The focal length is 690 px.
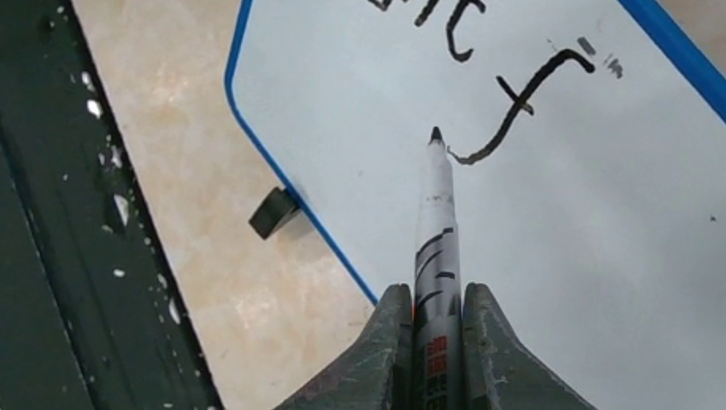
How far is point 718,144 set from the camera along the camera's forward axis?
0.16 metres

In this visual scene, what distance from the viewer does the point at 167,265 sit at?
40.1cm

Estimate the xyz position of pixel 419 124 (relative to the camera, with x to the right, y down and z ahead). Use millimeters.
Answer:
(21, -30, 251)

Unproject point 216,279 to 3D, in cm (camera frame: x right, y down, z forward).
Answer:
(-7.8, 4.1, 38.9)

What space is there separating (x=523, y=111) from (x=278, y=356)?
0.727 feet

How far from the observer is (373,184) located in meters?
0.29

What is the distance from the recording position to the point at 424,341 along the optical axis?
0.346 ft

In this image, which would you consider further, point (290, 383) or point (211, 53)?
point (211, 53)

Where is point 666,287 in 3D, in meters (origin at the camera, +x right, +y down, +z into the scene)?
(0.089, 0.024, 0.192)

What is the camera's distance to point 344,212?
319mm

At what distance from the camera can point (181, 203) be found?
39.8cm

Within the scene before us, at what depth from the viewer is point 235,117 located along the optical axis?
0.36 m

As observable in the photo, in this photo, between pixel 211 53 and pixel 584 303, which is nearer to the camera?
pixel 584 303

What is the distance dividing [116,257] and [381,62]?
0.22m

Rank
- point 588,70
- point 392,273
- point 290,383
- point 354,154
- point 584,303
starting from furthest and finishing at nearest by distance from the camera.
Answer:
point 290,383
point 392,273
point 354,154
point 584,303
point 588,70

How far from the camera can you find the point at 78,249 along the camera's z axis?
0.41m

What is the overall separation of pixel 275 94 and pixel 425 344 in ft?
0.76

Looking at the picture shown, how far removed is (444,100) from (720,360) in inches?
4.75

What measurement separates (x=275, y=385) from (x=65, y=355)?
12.1 cm

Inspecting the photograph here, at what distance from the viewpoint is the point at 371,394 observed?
8.6 cm

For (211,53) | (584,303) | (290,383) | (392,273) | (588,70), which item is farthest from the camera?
(211,53)

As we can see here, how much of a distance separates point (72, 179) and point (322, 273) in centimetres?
15.7

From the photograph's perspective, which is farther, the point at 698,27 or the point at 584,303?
the point at 698,27
